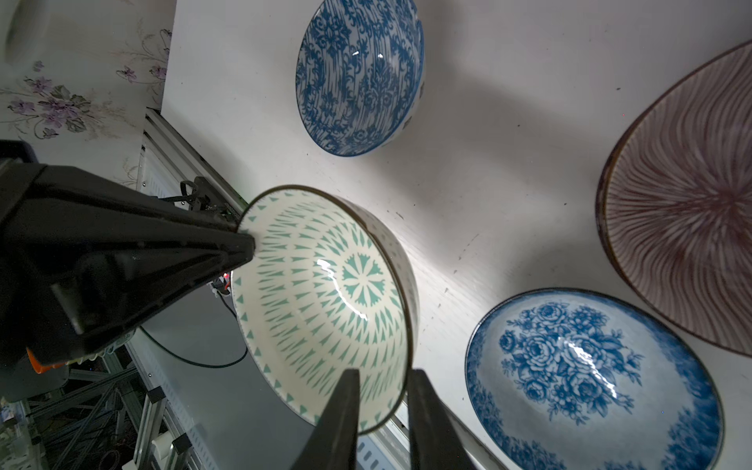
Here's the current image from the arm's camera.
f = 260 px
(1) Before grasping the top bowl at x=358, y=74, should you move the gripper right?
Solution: No.
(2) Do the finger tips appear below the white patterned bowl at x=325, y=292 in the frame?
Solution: Yes.
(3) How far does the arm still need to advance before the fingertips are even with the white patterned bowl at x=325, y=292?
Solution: 7.6 cm.
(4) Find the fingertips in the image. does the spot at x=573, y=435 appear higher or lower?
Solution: Lower.
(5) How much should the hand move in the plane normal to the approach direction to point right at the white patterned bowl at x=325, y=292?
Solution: Left: 3.5 cm / down: 2.2 cm.
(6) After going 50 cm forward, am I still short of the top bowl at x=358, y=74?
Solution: No.
